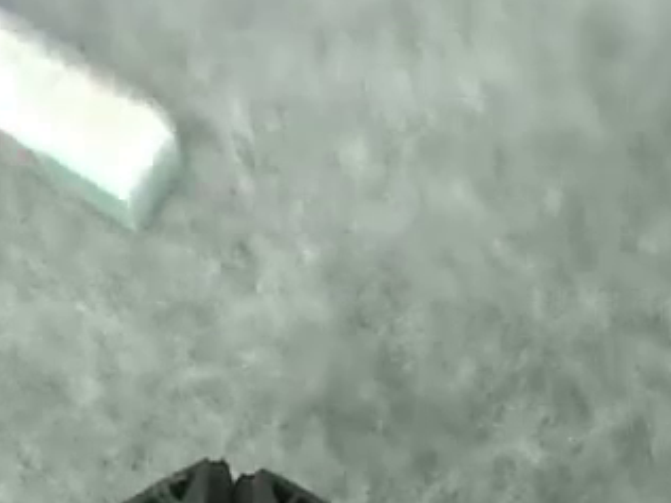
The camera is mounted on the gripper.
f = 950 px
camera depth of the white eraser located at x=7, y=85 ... 16 centimetres.
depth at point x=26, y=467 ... 16 centimetres.
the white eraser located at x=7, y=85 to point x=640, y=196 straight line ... 11 centimetres.
